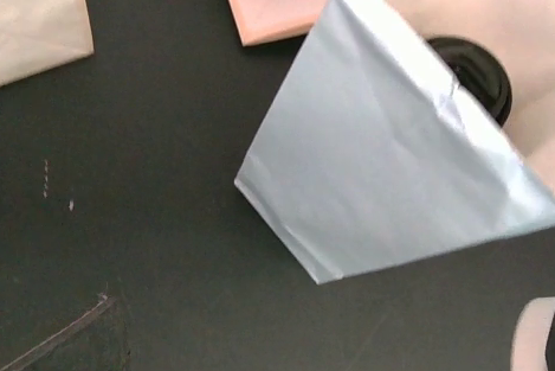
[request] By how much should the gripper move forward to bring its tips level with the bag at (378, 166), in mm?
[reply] Only counting the approach direction, the bag at (378, 166) is forward of the fingertip plane by 120 millimetres.
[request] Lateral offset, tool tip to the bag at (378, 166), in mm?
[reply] The TCP must translate sideways to align with the bag at (378, 166), by 17 millimetres right.
